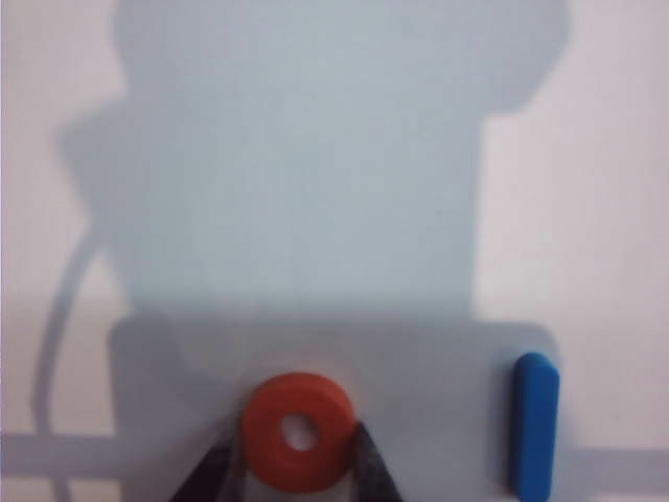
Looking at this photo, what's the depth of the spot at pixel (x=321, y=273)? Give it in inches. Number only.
3.9

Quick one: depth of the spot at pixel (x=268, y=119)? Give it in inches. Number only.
3.7

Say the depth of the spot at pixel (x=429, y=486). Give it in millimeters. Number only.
109

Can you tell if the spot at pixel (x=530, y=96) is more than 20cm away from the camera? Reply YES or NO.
NO

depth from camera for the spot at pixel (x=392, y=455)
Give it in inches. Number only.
4.2

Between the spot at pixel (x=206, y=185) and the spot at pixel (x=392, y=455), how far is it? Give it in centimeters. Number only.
7.2

